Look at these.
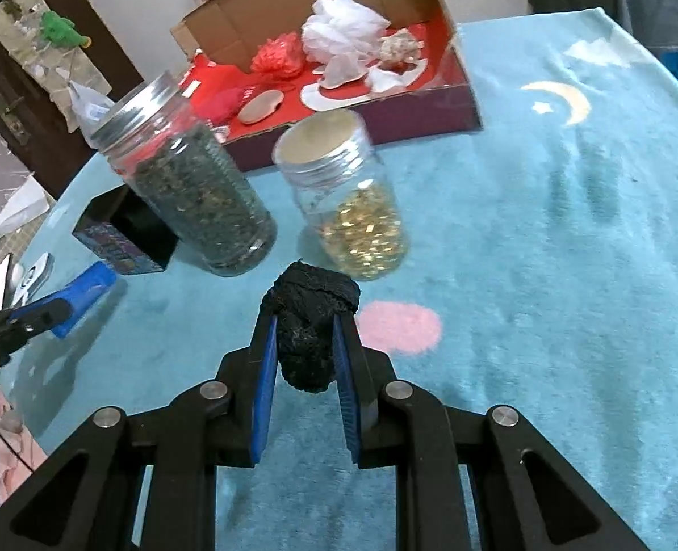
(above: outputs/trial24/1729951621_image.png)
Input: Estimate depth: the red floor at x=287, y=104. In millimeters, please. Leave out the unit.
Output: 330
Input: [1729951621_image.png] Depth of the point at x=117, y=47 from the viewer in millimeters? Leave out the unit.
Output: 1212
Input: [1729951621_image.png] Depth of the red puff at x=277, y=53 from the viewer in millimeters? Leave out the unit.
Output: 339
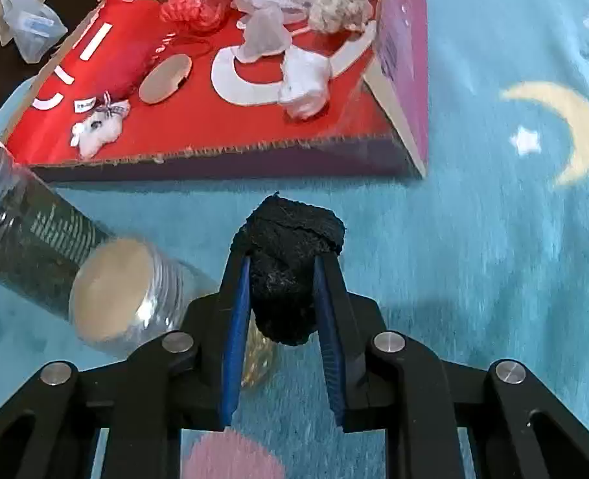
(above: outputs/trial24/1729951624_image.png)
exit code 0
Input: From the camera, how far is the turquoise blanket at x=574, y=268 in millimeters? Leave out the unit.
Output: 128
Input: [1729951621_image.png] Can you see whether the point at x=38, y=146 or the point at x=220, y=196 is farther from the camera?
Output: point at x=38, y=146
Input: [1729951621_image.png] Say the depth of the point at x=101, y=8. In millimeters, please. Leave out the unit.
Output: 1029
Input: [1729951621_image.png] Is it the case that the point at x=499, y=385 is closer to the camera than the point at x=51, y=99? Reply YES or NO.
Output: YES.
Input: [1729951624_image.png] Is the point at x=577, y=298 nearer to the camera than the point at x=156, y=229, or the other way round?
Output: point at x=577, y=298
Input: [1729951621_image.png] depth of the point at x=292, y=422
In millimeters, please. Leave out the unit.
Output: 151
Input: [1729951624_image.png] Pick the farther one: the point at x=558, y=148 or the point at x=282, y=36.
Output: point at x=282, y=36
